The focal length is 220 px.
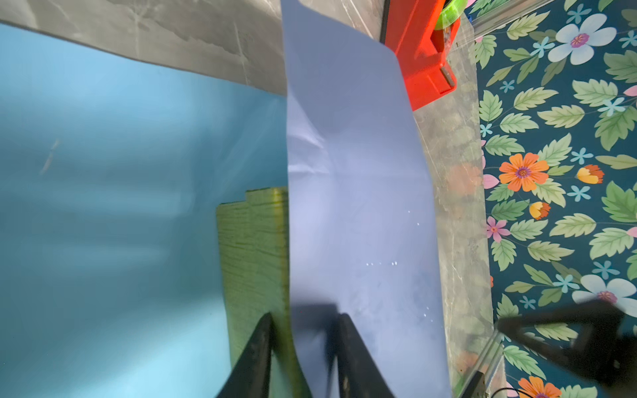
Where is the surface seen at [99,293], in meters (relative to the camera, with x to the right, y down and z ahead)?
(-0.094, 0.039, 0.101)

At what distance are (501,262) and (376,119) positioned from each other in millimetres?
694

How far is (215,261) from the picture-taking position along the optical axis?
134 millimetres

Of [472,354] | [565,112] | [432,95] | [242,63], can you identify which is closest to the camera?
[242,63]

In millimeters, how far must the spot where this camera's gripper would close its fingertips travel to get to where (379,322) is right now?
40

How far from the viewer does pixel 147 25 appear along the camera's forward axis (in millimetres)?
119

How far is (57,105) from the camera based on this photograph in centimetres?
9.5

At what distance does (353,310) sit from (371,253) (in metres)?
0.026

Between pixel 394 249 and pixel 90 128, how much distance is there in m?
0.159

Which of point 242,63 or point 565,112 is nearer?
point 242,63

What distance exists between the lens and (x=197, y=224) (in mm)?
128

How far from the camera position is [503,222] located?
0.579 m

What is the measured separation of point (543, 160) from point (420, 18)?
0.532 m

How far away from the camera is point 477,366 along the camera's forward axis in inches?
17.62

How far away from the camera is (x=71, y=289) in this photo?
0.095m

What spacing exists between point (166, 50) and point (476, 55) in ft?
2.619

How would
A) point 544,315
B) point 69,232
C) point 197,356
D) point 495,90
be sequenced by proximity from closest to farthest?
point 69,232 < point 197,356 < point 544,315 < point 495,90

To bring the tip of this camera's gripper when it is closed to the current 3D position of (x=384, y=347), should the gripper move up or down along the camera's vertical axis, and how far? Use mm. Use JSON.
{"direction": "down", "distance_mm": 18}

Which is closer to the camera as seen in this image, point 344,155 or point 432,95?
point 344,155

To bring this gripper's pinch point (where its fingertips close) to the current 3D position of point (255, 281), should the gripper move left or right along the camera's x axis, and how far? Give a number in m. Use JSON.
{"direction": "left", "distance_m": 0.021}

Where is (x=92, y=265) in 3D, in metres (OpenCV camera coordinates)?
(-0.096, 0.027, 0.100)

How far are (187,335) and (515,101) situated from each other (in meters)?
0.796

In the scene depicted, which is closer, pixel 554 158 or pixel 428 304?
pixel 428 304

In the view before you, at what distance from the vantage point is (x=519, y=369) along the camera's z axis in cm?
55.9

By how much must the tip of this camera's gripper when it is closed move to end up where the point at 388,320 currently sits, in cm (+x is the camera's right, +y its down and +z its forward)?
(4.3, 0.7, 2.0)

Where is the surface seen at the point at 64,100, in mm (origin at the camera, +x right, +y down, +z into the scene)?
(-106, -41, 97)

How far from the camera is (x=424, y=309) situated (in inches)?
5.39
